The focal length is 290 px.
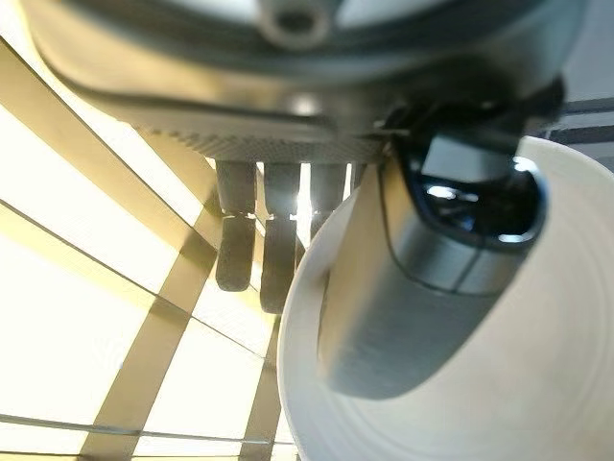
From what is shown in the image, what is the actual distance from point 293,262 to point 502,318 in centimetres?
9.9

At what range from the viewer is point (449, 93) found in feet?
0.158

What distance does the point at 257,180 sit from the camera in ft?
0.423

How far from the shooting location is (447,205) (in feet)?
0.176

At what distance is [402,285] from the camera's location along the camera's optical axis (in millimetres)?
60

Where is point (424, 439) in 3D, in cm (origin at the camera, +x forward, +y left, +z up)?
(13.7, -4.9, -9.2)

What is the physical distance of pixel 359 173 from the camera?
9.3 centimetres

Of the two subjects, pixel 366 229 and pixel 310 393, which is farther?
pixel 310 393

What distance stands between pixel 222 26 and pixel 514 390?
0.604 ft

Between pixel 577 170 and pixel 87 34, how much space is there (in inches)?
6.04

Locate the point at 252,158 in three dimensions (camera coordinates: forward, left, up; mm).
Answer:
(84, 20, 24)

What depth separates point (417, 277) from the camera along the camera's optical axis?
0.057 meters

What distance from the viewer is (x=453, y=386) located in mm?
144

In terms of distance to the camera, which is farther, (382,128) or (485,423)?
(485,423)

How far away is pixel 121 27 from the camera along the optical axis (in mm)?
43

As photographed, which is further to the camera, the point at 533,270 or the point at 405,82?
the point at 533,270

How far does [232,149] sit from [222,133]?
1.2 centimetres

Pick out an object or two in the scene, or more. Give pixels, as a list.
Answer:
- plate [538, 385]
